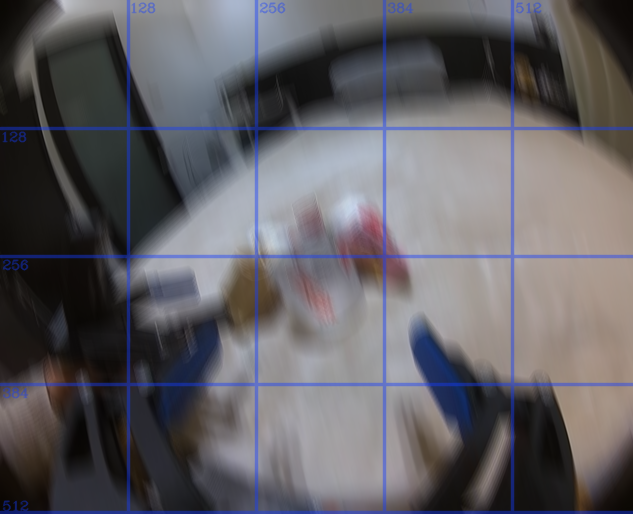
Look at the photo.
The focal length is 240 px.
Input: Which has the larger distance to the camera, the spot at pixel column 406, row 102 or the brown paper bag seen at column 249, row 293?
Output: spot at pixel column 406, row 102
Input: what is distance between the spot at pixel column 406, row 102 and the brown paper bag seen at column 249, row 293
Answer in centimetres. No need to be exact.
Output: 139
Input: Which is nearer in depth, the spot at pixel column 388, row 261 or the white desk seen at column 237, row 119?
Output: spot at pixel column 388, row 261
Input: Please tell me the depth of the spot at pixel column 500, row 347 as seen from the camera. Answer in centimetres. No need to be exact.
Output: 14
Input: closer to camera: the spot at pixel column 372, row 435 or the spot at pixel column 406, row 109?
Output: spot at pixel column 372, row 435
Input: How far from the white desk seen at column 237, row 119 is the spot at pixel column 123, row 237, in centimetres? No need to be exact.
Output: 96
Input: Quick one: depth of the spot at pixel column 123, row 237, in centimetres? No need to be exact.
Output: 113
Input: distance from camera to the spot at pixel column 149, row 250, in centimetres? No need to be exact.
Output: 56
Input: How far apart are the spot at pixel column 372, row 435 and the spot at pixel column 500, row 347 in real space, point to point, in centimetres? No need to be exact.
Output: 12
